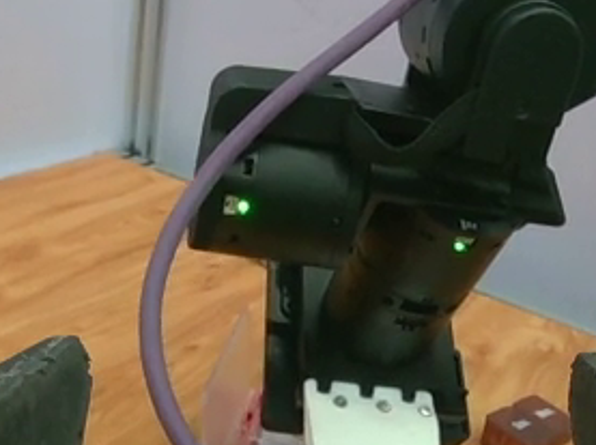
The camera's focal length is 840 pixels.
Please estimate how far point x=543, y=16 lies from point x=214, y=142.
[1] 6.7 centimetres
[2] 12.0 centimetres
[2]

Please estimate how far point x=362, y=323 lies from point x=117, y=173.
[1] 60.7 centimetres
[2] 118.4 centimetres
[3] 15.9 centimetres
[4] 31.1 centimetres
[1]

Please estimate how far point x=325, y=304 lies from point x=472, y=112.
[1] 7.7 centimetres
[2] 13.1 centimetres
[2]

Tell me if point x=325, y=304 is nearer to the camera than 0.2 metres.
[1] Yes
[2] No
[2]

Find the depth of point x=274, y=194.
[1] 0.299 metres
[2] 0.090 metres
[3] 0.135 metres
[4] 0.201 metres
[1]

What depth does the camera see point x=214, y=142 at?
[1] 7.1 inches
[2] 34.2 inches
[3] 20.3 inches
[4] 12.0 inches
[4]

